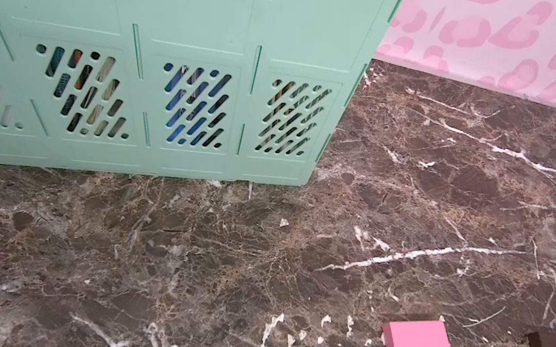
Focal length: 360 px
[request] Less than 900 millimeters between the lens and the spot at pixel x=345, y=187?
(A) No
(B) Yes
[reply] (B) Yes
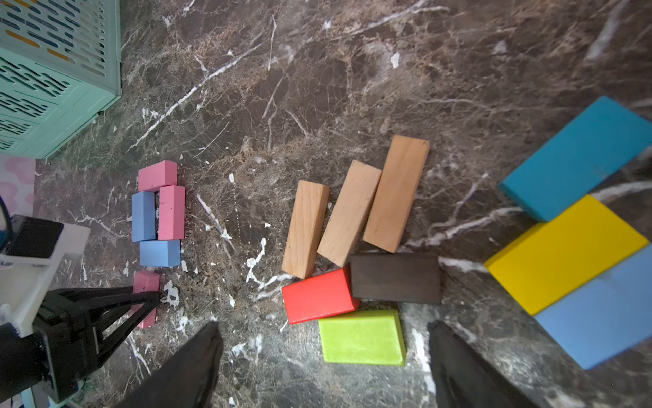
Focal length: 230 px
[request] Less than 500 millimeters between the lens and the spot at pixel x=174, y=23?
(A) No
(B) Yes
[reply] (B) Yes
